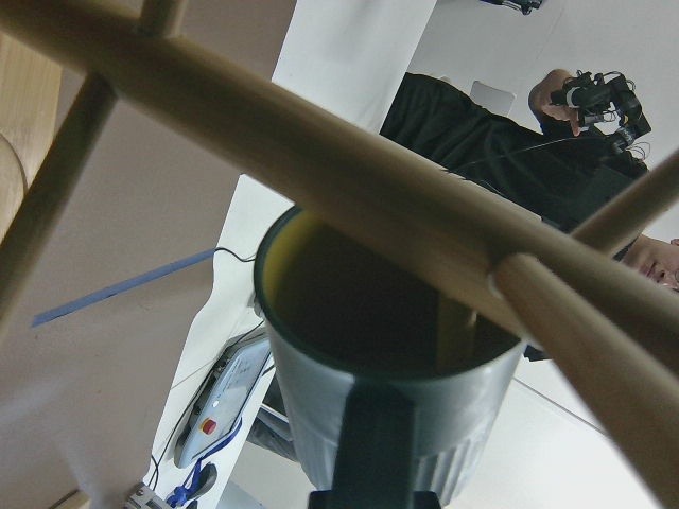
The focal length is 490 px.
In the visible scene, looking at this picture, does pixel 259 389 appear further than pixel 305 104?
Yes

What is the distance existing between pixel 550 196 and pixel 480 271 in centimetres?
123.7

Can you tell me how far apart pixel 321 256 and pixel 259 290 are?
0.030m

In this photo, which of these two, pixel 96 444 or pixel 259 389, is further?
pixel 259 389

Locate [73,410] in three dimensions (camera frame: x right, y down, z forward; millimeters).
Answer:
(-230, 133, 426)

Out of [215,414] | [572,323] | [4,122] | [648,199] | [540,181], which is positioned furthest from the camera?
[540,181]

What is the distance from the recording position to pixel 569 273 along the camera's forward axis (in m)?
0.099

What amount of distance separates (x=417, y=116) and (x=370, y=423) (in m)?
1.271

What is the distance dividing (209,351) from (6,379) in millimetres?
579

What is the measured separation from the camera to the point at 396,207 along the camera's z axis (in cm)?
10.9

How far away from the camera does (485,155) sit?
1.304 m

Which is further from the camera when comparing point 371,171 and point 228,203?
point 228,203

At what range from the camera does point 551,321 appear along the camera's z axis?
0.268ft

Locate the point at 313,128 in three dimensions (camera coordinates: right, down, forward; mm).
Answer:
(-6, -30, 115)

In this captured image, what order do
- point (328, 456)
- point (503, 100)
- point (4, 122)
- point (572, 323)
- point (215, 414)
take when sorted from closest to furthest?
point (572, 323)
point (328, 456)
point (4, 122)
point (215, 414)
point (503, 100)

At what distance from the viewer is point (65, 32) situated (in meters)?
0.132

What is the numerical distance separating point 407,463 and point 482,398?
3.2 cm

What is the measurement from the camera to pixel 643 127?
2.939ft

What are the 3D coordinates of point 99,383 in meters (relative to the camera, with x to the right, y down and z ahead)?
(-0.214, 0.112, 0.438)

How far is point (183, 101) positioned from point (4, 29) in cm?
7.0

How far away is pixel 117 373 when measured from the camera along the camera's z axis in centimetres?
45.6

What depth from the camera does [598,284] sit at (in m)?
0.098

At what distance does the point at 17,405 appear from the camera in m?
0.358
